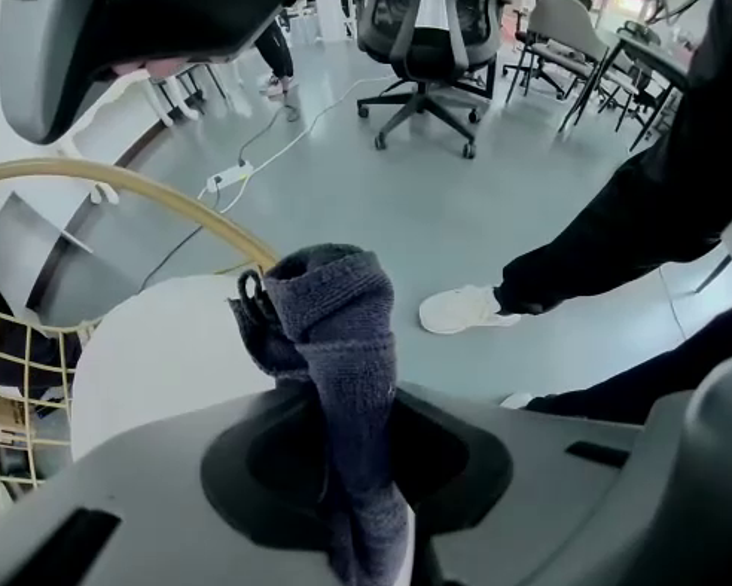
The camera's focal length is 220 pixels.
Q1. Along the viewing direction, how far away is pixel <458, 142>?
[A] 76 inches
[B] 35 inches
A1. [B]

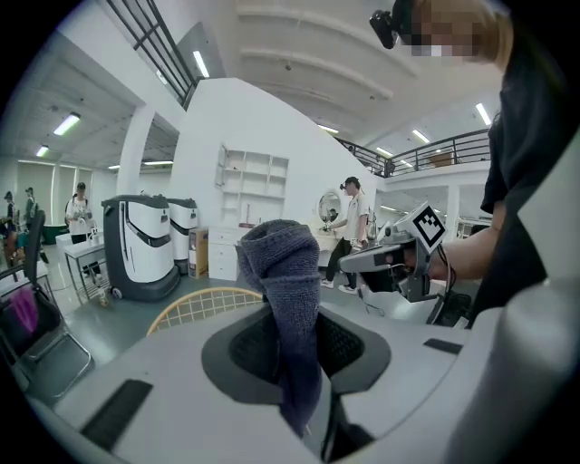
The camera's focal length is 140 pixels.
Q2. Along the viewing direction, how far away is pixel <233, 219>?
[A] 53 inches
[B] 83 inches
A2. [B]

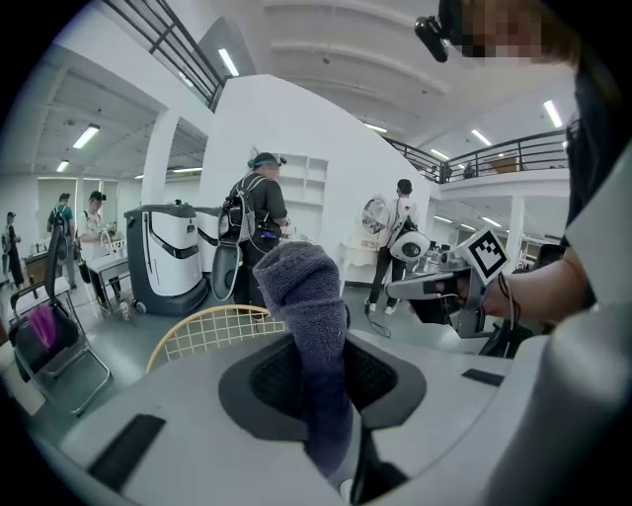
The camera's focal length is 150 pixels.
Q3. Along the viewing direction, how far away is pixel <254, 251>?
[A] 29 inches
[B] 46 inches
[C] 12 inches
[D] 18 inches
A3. [B]

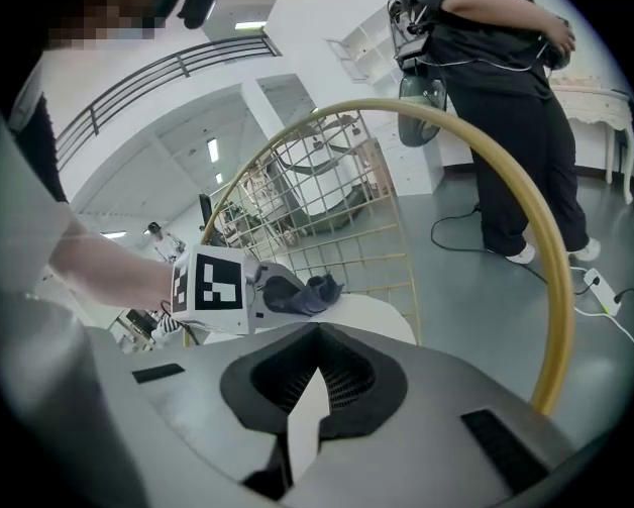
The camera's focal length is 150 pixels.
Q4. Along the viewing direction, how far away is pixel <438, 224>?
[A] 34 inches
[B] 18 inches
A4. [A]

